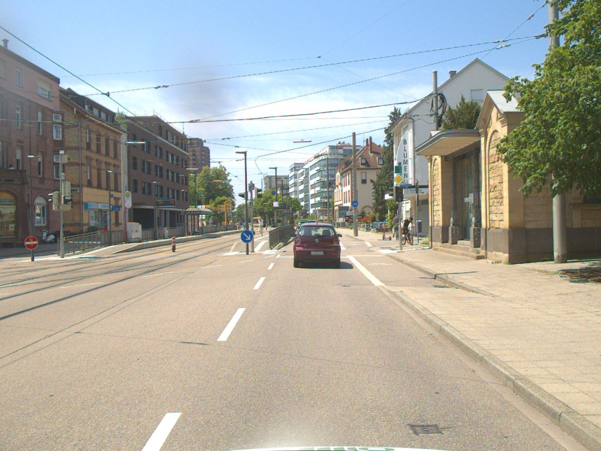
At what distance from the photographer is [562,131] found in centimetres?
1297

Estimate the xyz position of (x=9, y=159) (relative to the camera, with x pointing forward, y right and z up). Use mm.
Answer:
(47298, -22416, 4839)

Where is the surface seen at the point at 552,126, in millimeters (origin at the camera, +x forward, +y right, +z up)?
(12474, 5232, 1953)

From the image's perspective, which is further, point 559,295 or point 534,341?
point 559,295

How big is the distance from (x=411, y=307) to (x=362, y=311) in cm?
108

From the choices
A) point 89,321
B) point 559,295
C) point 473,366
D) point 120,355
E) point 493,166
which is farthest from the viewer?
point 493,166

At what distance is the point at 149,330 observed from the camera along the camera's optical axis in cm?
854

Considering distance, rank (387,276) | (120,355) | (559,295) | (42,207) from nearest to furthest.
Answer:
(120,355)
(559,295)
(387,276)
(42,207)

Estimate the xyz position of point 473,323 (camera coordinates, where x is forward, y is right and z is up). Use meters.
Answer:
(8.44, 2.42, -1.30)

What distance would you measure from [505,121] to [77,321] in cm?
1414

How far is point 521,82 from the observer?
1365 cm

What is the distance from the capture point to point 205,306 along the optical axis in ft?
35.5

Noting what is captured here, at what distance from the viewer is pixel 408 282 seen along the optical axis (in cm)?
1502

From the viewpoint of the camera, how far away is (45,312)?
10.7 metres

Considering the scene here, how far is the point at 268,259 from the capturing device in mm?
23574

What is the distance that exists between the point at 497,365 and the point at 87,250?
33.0 metres

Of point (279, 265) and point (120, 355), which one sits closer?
point (120, 355)

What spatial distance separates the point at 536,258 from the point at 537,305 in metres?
8.79

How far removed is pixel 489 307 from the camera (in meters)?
9.92

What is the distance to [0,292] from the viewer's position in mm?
14413

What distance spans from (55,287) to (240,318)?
25.4 ft

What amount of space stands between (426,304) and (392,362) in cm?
393
